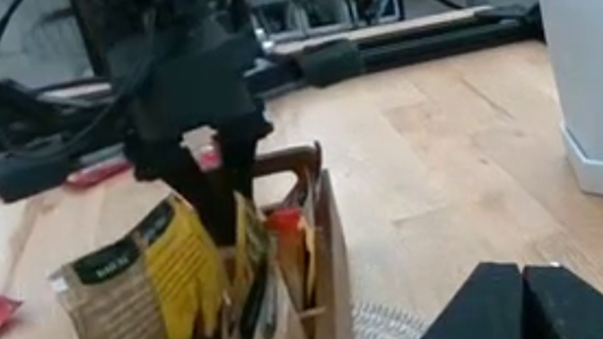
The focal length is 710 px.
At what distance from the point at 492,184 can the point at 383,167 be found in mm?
92

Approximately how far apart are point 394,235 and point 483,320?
37.1 centimetres

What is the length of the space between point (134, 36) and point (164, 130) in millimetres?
43

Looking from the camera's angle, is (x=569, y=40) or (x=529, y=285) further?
(x=569, y=40)

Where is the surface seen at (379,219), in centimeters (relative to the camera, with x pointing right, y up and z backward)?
(5.2, -3.3, -46.8)

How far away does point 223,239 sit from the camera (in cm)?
38.7

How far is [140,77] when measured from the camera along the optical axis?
1.064ft

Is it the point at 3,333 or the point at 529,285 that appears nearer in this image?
the point at 529,285

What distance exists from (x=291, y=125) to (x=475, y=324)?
0.576 meters

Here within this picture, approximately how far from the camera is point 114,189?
0.596 meters

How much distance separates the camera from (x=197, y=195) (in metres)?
0.379

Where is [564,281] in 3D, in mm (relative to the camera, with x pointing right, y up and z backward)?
(35, -15, -89)

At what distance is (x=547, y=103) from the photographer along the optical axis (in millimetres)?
587

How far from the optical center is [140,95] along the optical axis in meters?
0.328

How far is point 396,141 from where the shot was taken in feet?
1.896

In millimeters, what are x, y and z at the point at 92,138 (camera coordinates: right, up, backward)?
(-94, 14, -355)

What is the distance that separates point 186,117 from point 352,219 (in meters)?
0.176

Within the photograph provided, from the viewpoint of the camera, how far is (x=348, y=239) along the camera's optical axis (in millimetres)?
452

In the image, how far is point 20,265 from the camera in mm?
508
